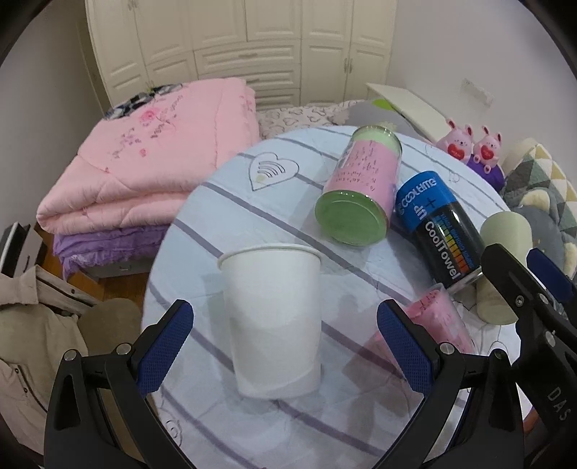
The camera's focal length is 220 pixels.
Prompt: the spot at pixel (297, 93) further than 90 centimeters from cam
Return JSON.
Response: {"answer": true}

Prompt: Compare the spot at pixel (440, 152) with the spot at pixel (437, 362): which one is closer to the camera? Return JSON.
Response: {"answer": "spot at pixel (437, 362)"}

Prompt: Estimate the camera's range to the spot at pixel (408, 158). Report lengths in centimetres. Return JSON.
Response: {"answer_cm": 28.4}

